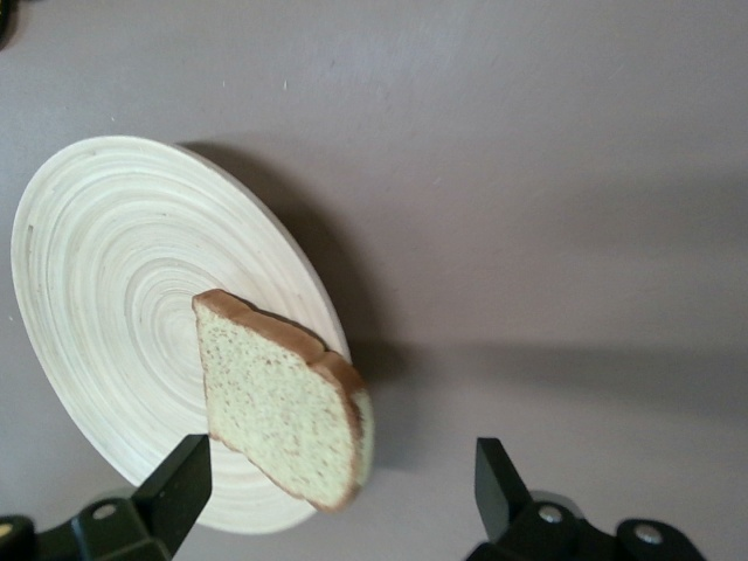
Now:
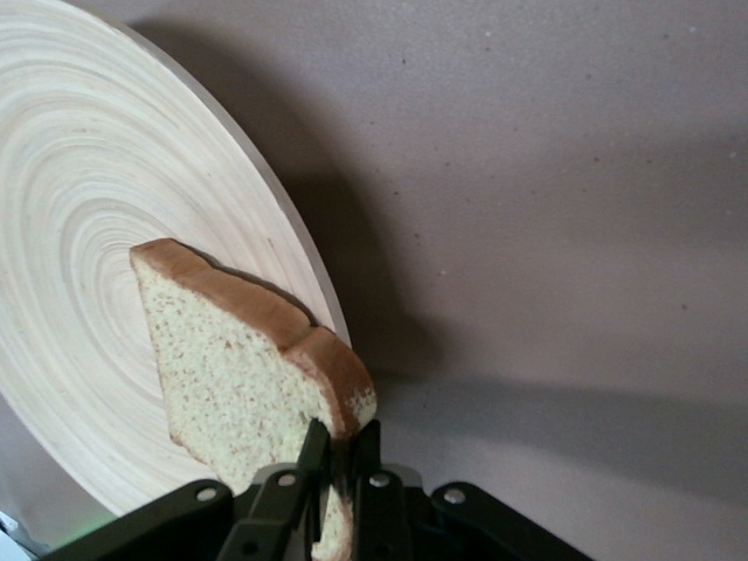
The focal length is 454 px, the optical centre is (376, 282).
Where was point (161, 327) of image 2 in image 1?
[212, 352]
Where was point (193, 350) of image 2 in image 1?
[239, 367]
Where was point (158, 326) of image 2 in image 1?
[209, 351]
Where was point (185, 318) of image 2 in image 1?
[235, 345]
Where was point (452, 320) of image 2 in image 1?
[417, 343]
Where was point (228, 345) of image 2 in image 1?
[268, 362]
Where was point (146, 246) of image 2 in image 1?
[205, 294]
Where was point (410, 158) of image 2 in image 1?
[391, 244]
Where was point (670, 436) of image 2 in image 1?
[545, 410]
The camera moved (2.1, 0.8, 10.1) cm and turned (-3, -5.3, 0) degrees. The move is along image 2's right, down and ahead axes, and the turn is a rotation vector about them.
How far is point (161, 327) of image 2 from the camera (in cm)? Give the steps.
Match in image 1: (212, 352)
Lens distortion: small
With the camera's turn undone = (212, 352) rotated by (3, 5.3, 0) degrees = (259, 326)
Shift in x = 259 − 161 = 98 px
Pixels from centre = 259 − 376 = -117 px
Depth = (focal length × move right − pixels from centre × move ahead) ÷ shift = (454 × 2.1 − (-117) × 10.1) ÷ 98 = (953.4 − (-1181.7)) ÷ 98 = 2135.1 ÷ 98 = 21.8 cm
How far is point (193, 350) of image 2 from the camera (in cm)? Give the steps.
Match in image 1: (239, 367)
Lens distortion: small
With the camera's turn undone = (239, 367) rotated by (3, 5.3, 0) degrees = (285, 341)
Shift in x = 285 − 193 = 92 px
Pixels from centre = 285 − 376 = -91 px
Depth = (focal length × move right − pixels from centre × move ahead) ÷ shift = (454 × 2.1 − (-91) × 10.1) ÷ 92 = (953.4 − (-919.1)) ÷ 92 = 1872.5 ÷ 92 = 20.4 cm
